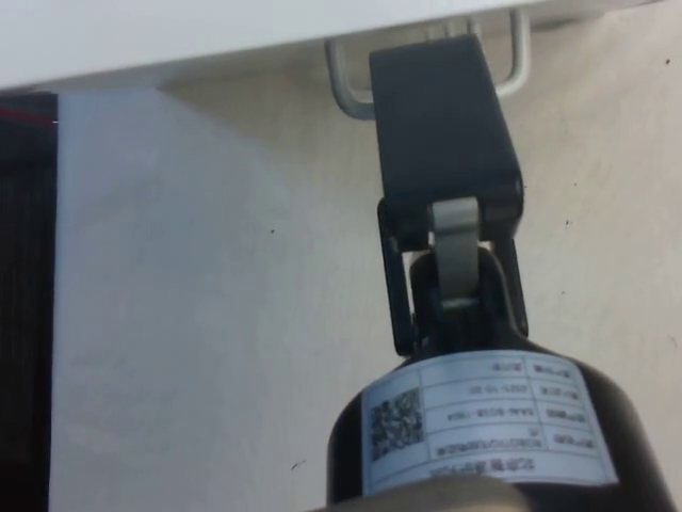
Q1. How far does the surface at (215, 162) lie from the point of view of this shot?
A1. roughly 20.6 inches

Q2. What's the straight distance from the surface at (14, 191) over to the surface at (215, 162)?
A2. roughly 37.9 inches

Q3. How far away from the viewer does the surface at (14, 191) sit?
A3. roughly 51.4 inches

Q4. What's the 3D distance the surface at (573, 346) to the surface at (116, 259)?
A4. roughly 15.7 inches

